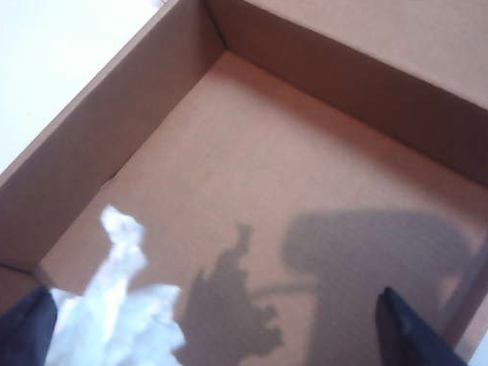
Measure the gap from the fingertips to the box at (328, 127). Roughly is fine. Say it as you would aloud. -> Seventeen centimetres
